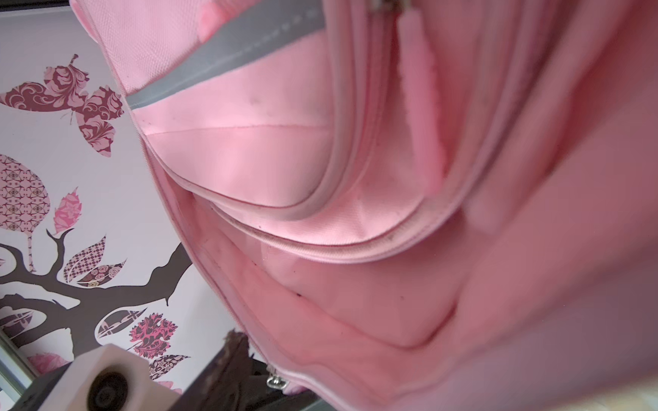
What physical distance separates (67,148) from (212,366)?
628mm

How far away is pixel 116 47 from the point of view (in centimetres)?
14.0

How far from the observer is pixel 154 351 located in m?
0.545

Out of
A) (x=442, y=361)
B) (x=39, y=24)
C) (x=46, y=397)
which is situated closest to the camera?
(x=442, y=361)

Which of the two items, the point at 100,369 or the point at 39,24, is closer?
the point at 100,369

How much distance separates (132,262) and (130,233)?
57 millimetres

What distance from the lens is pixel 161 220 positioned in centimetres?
55.5

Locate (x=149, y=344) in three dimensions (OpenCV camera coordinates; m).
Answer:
(-0.376, 0.271, 0.542)

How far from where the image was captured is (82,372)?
11.6cm

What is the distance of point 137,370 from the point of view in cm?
13.2

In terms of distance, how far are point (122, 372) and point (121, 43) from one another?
0.158 meters

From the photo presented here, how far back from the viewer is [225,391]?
0.285 feet

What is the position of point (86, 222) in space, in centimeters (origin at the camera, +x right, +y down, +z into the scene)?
(-46.7, 3.0, 49.5)

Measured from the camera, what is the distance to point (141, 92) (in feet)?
0.470

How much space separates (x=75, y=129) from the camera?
0.488 meters

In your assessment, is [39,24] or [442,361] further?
[39,24]

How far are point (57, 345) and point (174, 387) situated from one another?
8.87 inches
